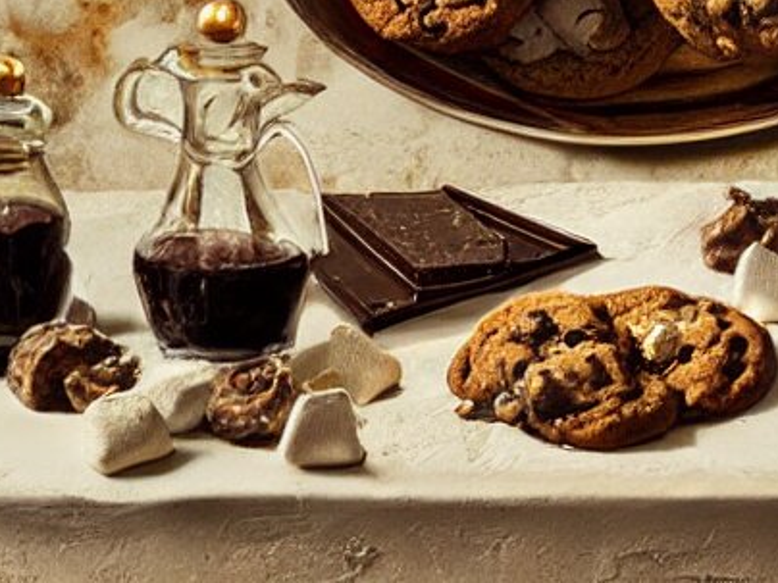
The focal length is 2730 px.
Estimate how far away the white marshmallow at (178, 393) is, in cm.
78.9
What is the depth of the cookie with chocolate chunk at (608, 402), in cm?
79.0
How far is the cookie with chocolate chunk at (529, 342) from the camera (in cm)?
81.9
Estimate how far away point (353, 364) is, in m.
0.82
